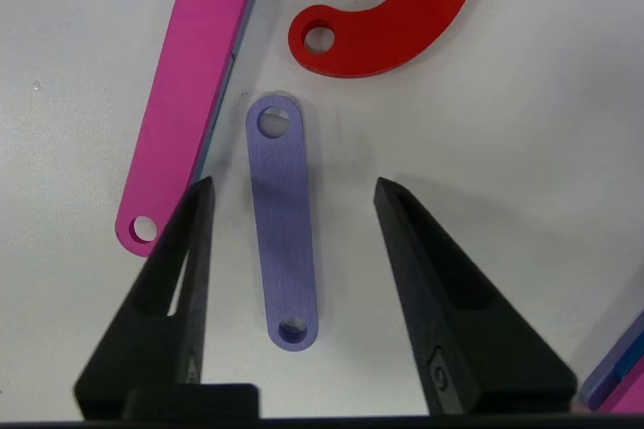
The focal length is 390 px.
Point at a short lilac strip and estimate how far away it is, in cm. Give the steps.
Pixel: (283, 225)
Endpoints: (272, 94), (295, 351)
Span in pixels = sqrt((295 - 272)^2 + (351 - 94)^2) = 258 px
True span: about 9.0 cm
Distance from the camera = focal length * true span / span in pixels = 390 * 9.0 / 258 = 13.6 cm
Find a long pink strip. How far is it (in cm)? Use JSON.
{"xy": [183, 122], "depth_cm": 12.3}
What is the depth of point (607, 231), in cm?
12.7
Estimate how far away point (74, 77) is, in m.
0.136
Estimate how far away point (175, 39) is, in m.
0.118
